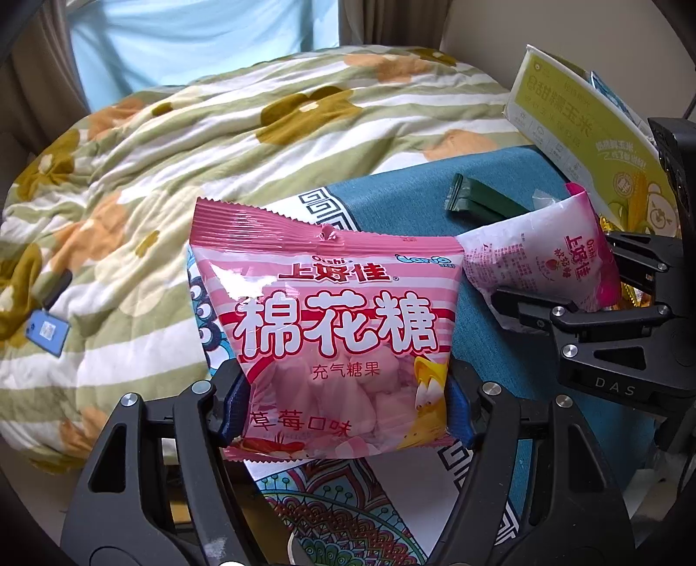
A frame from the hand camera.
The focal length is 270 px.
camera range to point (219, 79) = 649 mm
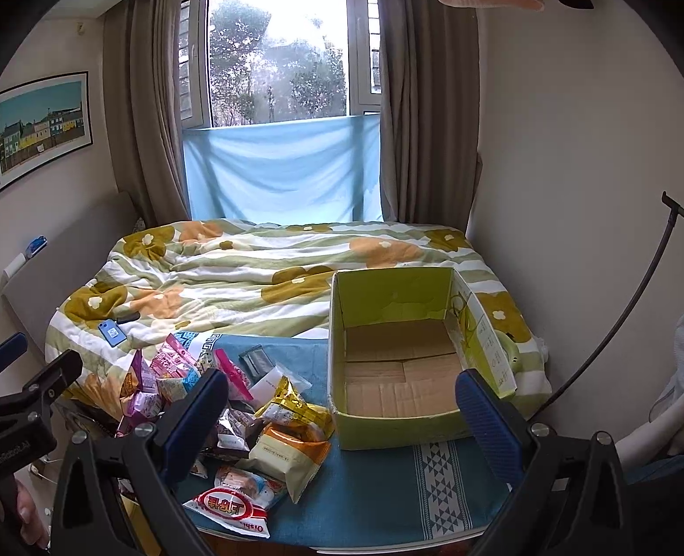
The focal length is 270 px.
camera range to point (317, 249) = 1156 mm
